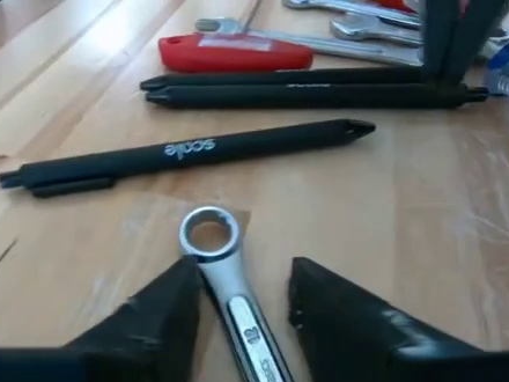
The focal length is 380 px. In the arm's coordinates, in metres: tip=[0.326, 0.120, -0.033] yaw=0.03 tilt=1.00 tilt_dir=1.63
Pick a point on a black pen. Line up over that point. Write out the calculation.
Black pen: at (182, 153)
Where the gripper would land: (247, 273)
Gap right in the picture ≈ -0.021 m
Gap up in the picture ≈ 0.044 m
Picture right, in the arm's axes = (cos(yaw), sin(yaw)) = (cos(0.03), sin(0.03)) = (1.000, 0.030)
Picture up, in the arm's axes = (-sin(yaw), cos(yaw)) = (-0.030, 1.000)
Move = gap right × picture right + gap up × picture up = -0.021 × (1.000, 0.030) + 0.044 × (-0.030, 1.000) = (-0.022, 0.043) m
Goal = tip + move = (0.326, 0.120) + (-0.022, 0.043) = (0.304, 0.163) m
Length of the move = √((-0.022)² + 0.043²) = 0.048 m
Already lined up (within 0.02 m)? 0.048 ≥ 0.02, so no
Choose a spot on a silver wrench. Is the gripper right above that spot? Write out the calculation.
Silver wrench: at (234, 303)
Where the gripper would land: (247, 273)
Gap right in the picture ≈ -0.004 m
Gap up in the picture ≈ -0.014 m
Picture right, in the arm's axes = (cos(yaw), sin(yaw)) = (cos(0.03), sin(0.03)) = (1.000, 0.030)
Picture up, in the arm's axes = (-sin(yaw), cos(yaw)) = (-0.030, 1.000)
Move = gap right × picture right + gap up × picture up = -0.004 × (1.000, 0.030) + (-0.014) × (-0.030, 1.000) = (-0.004, -0.014) m
Goal = tip + move = (0.326, 0.120) + (-0.004, -0.014) = (0.322, 0.106) m
Length of the move = √((-0.004)² + (-0.014)²) = 0.015 m
Lined up (within 0.02 m)? 0.015 < 0.02, so yes
